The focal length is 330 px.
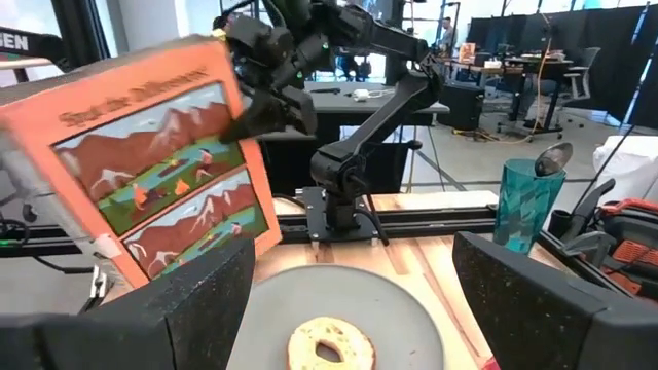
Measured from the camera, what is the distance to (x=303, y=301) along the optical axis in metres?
0.460

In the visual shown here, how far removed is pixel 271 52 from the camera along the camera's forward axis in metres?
0.384

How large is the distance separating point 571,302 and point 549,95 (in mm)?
5183

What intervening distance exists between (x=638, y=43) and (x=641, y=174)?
3.251 m

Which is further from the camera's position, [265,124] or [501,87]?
[501,87]

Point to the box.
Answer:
[154, 159]

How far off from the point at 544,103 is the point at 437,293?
481.4 cm

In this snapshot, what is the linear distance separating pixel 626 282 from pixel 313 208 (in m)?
1.287

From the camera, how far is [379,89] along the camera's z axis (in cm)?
128.2

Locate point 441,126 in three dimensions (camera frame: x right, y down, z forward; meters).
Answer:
(1.655, -0.859, 4.758)

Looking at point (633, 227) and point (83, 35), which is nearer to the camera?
point (83, 35)

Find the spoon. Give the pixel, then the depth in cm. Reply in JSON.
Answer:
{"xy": [550, 160], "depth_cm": 55.0}

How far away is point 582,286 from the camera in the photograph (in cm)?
6.9

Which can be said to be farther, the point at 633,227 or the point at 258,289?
the point at 633,227

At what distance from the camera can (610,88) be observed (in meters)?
4.343

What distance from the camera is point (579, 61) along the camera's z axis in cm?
390.9

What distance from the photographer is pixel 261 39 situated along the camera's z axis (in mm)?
377

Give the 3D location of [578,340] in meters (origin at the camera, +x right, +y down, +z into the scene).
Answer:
(0.047, 0.029, 0.062)

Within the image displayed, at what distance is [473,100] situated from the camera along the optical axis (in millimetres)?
4390
